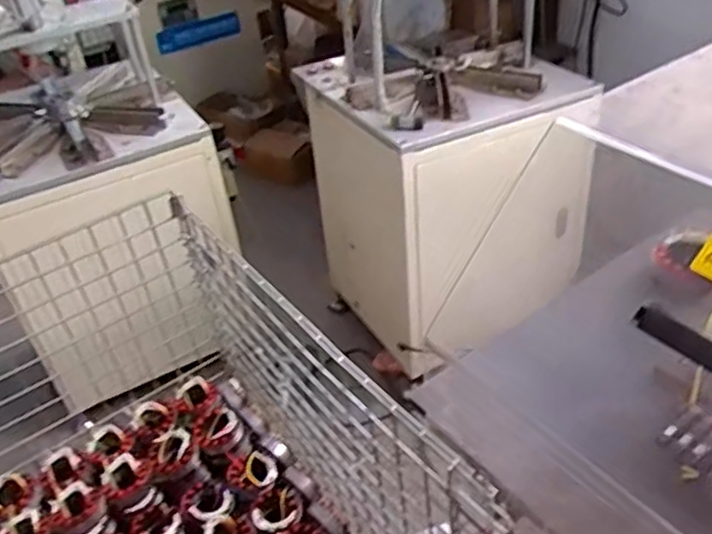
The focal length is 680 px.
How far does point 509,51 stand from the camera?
1.692 metres

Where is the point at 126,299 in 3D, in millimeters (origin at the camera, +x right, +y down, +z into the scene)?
(-412, 59, 1232)

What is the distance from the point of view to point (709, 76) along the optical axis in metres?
0.699

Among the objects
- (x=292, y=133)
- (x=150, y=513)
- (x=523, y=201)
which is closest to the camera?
(x=150, y=513)

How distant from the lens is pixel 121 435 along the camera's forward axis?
4.339 ft

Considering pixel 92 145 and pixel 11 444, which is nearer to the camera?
pixel 11 444

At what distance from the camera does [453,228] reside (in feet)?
5.129

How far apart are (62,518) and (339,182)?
0.984 metres

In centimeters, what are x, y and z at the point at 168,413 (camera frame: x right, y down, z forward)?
(-37.4, 29.3, 136.8)

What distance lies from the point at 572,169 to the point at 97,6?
1223 mm

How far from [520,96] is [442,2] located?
22.56 inches

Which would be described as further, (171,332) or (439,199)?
(439,199)

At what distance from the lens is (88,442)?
1.309m

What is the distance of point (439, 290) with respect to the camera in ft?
5.395

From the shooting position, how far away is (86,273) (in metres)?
1.173

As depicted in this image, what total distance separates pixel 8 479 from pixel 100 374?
24.1cm

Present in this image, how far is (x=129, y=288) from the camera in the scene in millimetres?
1231

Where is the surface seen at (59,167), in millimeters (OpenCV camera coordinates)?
(-687, -231, 1592)

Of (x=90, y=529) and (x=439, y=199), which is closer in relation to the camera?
(x=90, y=529)

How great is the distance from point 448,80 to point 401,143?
26.7 cm

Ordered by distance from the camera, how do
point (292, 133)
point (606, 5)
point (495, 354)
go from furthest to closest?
point (292, 133), point (606, 5), point (495, 354)

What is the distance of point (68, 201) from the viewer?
1602 millimetres

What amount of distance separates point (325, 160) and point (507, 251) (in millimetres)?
515
